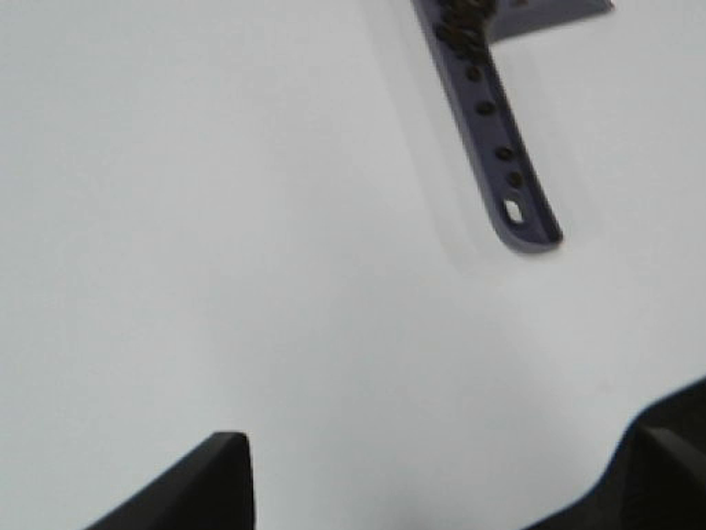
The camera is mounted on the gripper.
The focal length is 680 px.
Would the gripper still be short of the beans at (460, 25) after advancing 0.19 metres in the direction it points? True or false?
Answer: true
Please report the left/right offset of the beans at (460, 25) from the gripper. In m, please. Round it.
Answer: From here, 0.02 metres to the right.
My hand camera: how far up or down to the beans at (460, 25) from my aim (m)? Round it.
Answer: Nudge it 0.08 metres up.
